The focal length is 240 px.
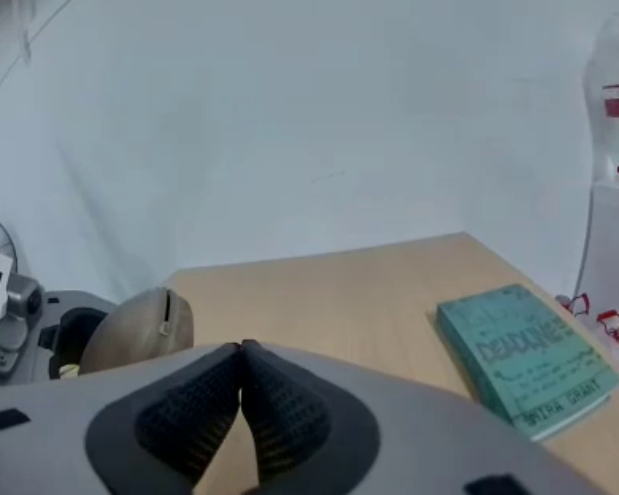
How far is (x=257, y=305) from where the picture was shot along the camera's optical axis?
0.596 meters

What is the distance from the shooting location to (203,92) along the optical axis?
649mm

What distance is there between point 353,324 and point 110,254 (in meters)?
1.142

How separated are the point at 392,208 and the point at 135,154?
0.958 meters

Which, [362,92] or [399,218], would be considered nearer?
[362,92]

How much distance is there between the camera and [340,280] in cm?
65.8

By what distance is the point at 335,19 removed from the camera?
56.1 cm

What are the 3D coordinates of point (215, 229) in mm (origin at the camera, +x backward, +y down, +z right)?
(-837, -64, -342)

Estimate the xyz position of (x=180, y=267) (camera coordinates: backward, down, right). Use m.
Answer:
(-0.916, 0.094, -0.534)

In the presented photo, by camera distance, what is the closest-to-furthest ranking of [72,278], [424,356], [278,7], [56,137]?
[424,356], [278,7], [56,137], [72,278]

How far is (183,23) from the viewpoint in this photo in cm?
54.5

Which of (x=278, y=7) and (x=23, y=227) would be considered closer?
(x=278, y=7)

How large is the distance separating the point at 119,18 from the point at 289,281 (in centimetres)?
120.8

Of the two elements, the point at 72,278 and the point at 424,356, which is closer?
the point at 424,356

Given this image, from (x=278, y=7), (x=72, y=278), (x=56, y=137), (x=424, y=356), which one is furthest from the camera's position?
(x=72, y=278)

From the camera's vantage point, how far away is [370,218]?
78.7 centimetres

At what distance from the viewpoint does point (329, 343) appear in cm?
44.4

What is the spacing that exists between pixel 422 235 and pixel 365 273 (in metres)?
0.277

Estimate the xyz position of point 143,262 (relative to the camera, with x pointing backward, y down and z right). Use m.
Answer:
(-0.924, 0.085, -0.738)

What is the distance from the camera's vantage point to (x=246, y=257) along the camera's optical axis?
87.4 centimetres

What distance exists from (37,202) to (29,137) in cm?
41.3

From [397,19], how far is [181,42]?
0.703 meters

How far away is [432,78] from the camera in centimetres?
62.1
